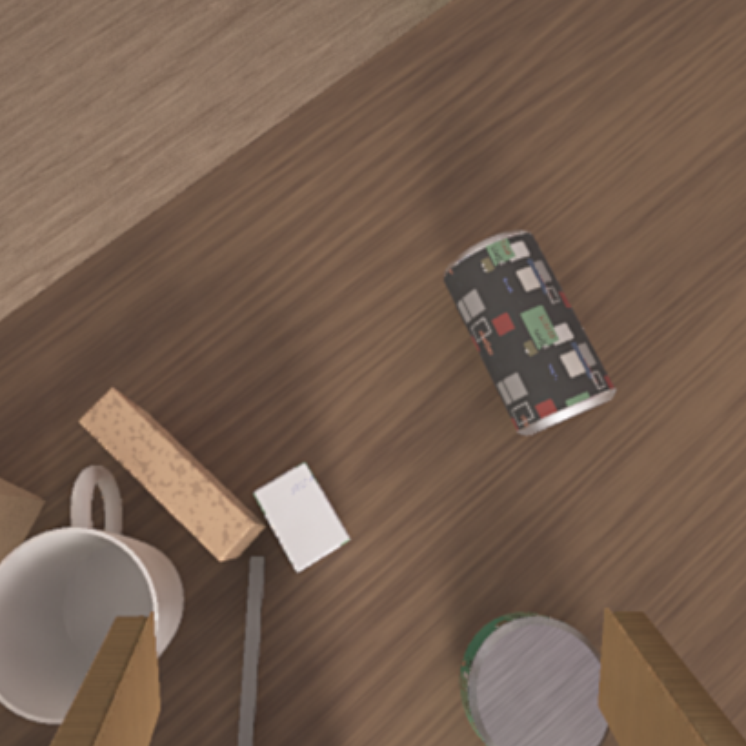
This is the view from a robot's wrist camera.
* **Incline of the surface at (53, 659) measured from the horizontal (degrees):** 86
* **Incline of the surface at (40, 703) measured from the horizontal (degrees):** 88
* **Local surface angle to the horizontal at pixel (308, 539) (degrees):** 0
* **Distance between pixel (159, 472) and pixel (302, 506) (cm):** 8
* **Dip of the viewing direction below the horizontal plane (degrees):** 76
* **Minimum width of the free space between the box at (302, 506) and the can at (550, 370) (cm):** 13
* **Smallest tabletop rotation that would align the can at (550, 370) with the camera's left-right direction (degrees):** 66
